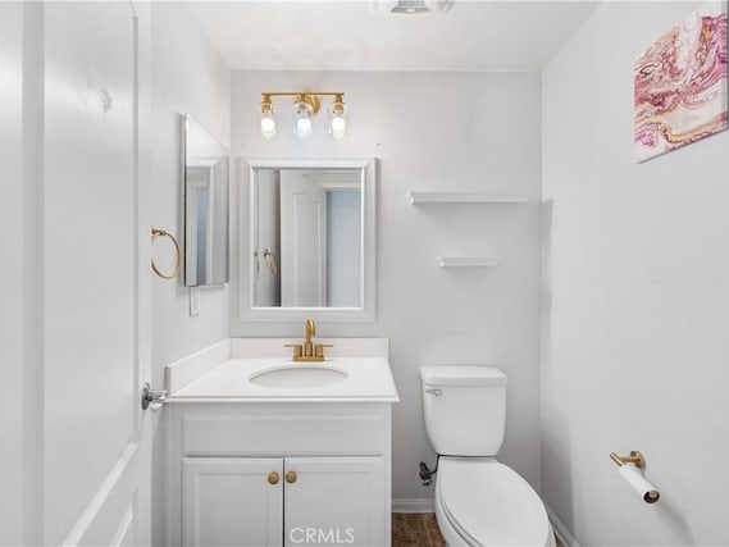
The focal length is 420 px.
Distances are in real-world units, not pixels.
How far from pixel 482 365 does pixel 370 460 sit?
0.87 metres

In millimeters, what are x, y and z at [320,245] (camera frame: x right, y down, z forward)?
(-219, -141, 2111)

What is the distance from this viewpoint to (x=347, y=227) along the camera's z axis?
2113 mm

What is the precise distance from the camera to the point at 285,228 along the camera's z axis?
2103 millimetres

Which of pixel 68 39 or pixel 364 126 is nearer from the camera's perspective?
pixel 68 39

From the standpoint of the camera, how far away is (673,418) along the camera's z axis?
1.23m

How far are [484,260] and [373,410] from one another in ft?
3.13

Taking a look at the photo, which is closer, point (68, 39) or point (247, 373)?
point (68, 39)

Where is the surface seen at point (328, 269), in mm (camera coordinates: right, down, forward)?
(-181, -19, 2119)

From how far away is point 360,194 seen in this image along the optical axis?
2.11 m

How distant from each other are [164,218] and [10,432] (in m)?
1.06

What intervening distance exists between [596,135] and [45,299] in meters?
1.79

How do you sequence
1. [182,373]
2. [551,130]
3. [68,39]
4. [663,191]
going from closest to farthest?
1. [68,39]
2. [663,191]
3. [182,373]
4. [551,130]

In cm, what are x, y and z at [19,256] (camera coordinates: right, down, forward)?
(-40, -2, 49)

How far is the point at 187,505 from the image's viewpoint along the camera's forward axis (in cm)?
146

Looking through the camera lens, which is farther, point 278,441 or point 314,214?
point 314,214

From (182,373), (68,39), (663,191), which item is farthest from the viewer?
(182,373)

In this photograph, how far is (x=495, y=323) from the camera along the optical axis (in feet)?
6.97

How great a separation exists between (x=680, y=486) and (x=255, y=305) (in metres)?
1.77

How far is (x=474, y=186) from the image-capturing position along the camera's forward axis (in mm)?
2128

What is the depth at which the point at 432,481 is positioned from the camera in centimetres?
210

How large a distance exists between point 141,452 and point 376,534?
92 centimetres

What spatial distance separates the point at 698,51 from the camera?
112 centimetres
